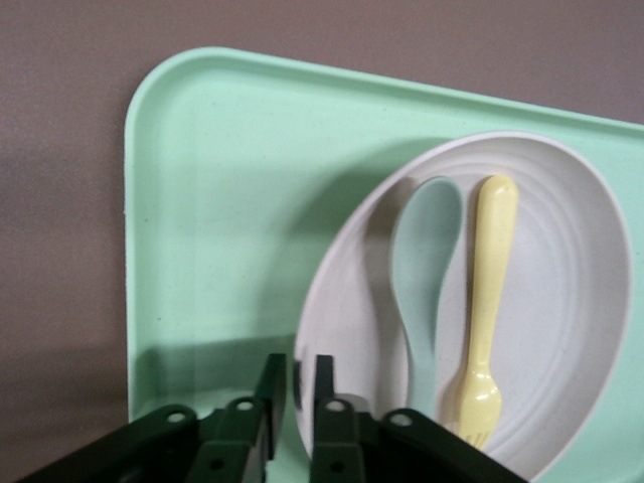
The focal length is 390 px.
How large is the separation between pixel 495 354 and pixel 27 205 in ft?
0.748

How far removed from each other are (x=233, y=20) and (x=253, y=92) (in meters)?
0.027

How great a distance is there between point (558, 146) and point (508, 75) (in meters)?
0.049

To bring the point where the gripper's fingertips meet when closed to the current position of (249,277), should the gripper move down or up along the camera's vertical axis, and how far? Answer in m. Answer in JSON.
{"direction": "up", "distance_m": 0.049}

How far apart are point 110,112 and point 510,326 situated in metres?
0.218

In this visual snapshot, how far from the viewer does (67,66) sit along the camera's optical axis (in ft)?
0.433

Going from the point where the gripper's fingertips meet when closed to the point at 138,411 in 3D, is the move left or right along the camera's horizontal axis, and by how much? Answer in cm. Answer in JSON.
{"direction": "left", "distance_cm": 6.2}

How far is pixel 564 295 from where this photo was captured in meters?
0.224

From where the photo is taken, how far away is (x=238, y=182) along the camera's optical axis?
0.155 meters

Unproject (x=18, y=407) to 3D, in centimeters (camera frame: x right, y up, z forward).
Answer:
(-11.4, -6.0, 14.4)

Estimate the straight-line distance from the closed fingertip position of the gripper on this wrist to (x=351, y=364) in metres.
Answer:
0.029

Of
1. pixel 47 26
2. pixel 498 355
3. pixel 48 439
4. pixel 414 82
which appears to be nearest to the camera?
pixel 47 26

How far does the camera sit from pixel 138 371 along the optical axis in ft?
0.483

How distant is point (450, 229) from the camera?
170mm

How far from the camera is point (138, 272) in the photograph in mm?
142

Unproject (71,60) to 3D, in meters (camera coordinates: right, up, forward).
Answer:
(-0.086, 0.063, 0.132)

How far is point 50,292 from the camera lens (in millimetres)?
141

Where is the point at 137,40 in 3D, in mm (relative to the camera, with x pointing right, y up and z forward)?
(-67, 73, 138)

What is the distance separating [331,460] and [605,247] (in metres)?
0.200

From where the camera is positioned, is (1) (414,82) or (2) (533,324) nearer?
(1) (414,82)

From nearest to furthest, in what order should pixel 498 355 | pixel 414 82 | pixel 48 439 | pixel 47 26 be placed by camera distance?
pixel 47 26, pixel 48 439, pixel 414 82, pixel 498 355

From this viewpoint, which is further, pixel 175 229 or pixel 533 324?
pixel 533 324

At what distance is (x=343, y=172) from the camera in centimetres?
17.1

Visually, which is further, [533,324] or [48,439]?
[533,324]

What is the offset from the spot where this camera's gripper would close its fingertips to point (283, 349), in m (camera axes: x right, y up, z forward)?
(-0.008, 0.016, 0.011)

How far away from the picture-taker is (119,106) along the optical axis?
0.139m
